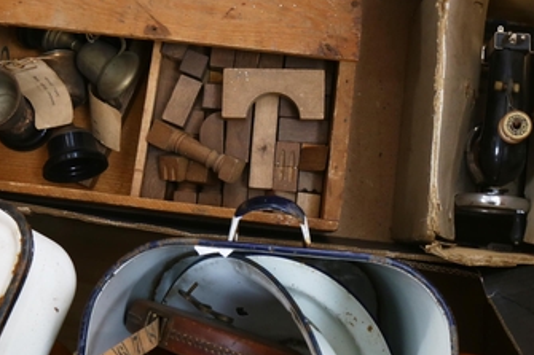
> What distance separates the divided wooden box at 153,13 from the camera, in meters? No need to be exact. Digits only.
1.02
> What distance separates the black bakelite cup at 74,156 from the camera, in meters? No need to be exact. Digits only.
1.05
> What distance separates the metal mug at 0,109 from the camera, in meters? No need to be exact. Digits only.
1.04
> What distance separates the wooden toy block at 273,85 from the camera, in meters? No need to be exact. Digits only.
1.04
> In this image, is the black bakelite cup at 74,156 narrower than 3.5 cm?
no
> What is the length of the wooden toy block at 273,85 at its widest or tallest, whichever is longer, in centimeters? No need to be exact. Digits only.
9
